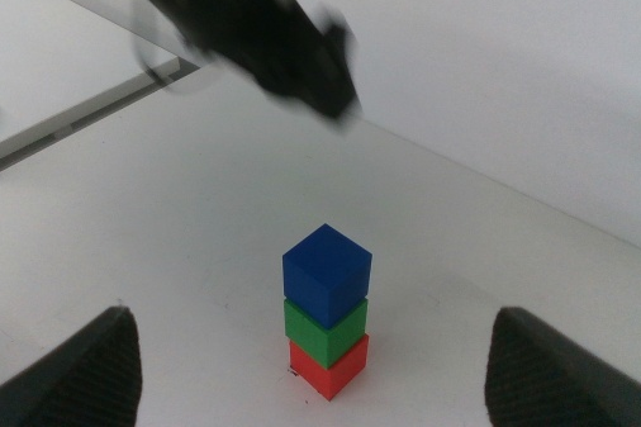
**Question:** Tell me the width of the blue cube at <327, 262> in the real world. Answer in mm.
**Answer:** 67

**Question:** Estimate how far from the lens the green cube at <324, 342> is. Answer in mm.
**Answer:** 448

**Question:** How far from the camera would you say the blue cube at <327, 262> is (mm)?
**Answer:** 423

